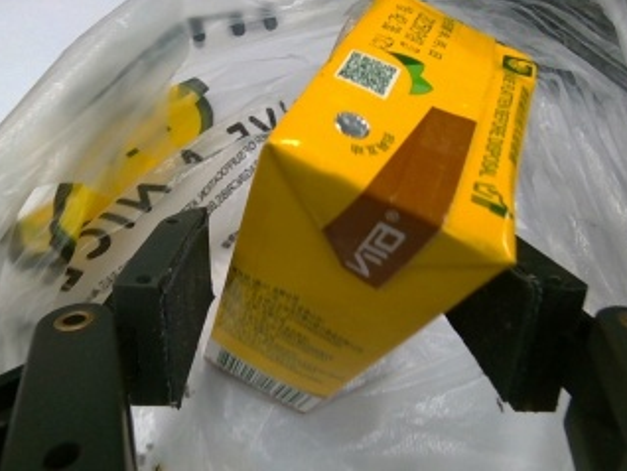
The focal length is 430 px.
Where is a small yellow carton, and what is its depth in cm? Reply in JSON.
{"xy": [375, 235], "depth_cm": 6.7}
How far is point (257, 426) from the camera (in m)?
0.14
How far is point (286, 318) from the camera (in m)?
0.10
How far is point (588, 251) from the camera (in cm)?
21.4
